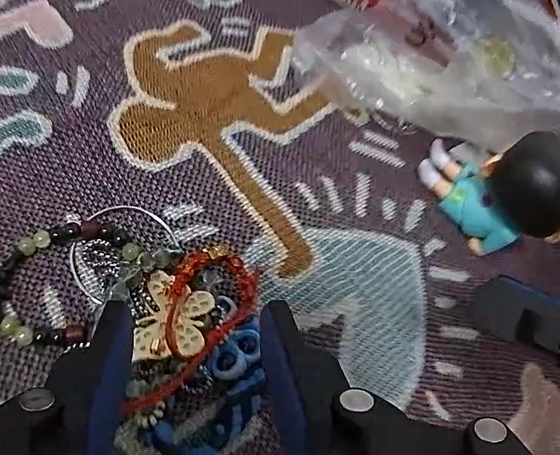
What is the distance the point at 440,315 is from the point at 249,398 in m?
0.12

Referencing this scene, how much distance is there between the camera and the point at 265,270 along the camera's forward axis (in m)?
0.22

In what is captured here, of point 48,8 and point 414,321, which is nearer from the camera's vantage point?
point 414,321

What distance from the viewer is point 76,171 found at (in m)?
0.21

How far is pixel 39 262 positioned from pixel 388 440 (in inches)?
6.55

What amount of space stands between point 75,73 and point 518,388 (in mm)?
330

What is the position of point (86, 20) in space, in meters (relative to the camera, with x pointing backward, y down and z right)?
(-0.268, -0.142, -0.128)

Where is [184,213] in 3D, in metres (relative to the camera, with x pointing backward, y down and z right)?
(-0.222, -0.007, -0.047)

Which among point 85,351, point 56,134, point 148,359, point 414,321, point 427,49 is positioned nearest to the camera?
point 85,351

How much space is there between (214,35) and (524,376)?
0.31m

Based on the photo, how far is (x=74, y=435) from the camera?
6.9 centimetres

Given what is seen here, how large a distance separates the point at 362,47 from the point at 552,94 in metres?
0.15

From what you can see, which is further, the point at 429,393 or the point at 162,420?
the point at 429,393

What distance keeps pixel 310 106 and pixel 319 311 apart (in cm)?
14.2

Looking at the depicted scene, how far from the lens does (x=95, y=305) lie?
18.2 centimetres

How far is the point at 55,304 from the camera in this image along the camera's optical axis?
175 mm

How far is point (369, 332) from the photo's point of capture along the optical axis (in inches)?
8.94

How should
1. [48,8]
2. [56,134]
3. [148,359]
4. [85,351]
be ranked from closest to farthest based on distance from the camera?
[85,351] < [148,359] < [56,134] < [48,8]

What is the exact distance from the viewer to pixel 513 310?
0.14 m

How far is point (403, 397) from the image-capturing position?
0.704ft

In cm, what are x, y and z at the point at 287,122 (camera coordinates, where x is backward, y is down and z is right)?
(-28.1, -6.5, 0.5)

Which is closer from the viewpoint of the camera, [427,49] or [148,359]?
[148,359]

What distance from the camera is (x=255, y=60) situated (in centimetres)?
30.0
